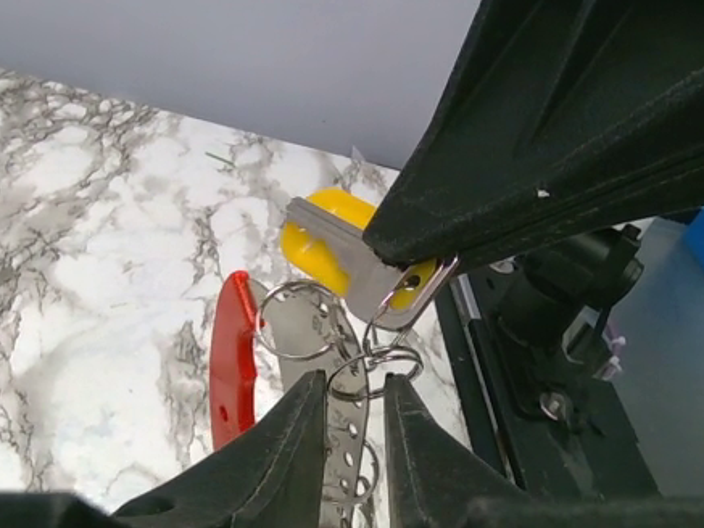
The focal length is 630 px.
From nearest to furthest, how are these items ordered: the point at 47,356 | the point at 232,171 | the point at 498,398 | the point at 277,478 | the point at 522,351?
the point at 277,478, the point at 47,356, the point at 498,398, the point at 522,351, the point at 232,171

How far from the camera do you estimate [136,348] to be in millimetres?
421

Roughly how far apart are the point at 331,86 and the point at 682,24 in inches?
24.75

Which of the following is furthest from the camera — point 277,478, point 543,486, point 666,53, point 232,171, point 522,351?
point 232,171

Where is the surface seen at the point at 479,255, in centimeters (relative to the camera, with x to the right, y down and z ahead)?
(2.6, -0.2, 12.9)

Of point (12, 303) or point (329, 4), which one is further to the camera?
point (329, 4)

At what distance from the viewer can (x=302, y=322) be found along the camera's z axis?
158 mm

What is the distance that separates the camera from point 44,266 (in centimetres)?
45.1

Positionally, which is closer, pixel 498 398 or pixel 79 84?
pixel 498 398

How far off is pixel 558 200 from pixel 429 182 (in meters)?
0.028

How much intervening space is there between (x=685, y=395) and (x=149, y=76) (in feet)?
2.080

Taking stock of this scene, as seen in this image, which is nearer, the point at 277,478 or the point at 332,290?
the point at 277,478

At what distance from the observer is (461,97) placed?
5.31 inches

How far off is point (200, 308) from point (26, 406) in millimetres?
138

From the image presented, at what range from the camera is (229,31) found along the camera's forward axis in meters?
0.670

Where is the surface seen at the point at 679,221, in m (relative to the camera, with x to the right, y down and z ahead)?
(0.473, -0.062, 0.893)

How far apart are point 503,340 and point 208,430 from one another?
26.8 cm

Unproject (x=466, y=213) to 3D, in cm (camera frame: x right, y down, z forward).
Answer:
(2.2, -1.0, 12.2)

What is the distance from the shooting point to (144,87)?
697mm

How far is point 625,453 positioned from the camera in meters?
0.490

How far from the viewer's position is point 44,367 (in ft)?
1.273

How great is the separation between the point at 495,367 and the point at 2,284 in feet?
1.217

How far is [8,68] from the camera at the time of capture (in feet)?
2.186
